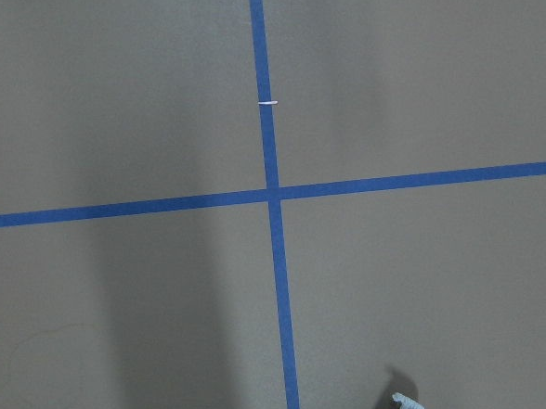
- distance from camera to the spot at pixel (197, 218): 13.4 in
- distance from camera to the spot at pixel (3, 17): 13.2 in
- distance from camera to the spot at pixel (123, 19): 13.2 in
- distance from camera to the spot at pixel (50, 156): 13.4 in
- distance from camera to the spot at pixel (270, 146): 13.3 in
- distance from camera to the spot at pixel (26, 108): 13.3 in
